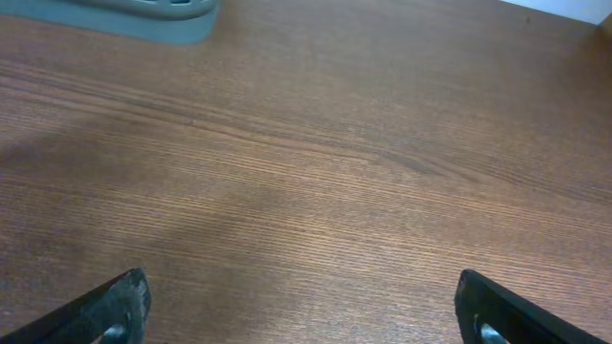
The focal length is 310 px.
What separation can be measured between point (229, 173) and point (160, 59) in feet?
0.472

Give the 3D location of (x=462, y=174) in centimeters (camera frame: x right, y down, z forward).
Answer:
(14.5, 0.3, 28.2)

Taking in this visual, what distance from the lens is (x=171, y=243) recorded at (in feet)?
0.648

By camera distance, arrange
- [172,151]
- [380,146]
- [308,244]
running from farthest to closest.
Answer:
[380,146] → [172,151] → [308,244]

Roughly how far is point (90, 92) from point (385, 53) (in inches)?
12.20

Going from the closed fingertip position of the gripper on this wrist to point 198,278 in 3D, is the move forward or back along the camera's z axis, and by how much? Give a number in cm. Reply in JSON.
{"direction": "forward", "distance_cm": 9.4}

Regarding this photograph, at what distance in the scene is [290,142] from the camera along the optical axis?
263mm

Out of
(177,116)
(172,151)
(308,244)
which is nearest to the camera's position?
(308,244)

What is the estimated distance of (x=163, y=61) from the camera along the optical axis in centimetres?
28.9

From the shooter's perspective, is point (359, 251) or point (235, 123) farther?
point (235, 123)

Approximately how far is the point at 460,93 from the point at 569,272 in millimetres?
207

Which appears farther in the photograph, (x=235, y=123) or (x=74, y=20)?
(x=74, y=20)

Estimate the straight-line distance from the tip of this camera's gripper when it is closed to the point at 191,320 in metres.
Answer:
0.114

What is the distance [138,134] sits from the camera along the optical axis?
23.9 cm

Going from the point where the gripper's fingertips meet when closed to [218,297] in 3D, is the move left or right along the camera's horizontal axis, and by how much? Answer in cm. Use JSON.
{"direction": "left", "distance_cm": 5.1}

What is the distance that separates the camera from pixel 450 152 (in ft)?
0.971

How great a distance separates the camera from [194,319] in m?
0.176

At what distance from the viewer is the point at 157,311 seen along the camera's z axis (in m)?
0.175

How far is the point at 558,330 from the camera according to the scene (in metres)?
0.061

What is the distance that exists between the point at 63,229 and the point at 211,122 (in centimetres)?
12.6

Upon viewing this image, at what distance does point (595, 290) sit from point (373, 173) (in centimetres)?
19.2

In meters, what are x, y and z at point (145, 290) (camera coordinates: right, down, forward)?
(-0.049, 0.037, 0.095)

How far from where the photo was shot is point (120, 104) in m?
0.251

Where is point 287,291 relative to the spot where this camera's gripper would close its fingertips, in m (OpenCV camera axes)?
(-0.010, 0.041, 0.100)

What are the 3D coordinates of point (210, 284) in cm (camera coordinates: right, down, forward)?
(-5.6, 6.9, 18.8)

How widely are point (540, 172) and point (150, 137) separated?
1.186 ft

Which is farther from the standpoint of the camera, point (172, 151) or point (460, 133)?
point (460, 133)
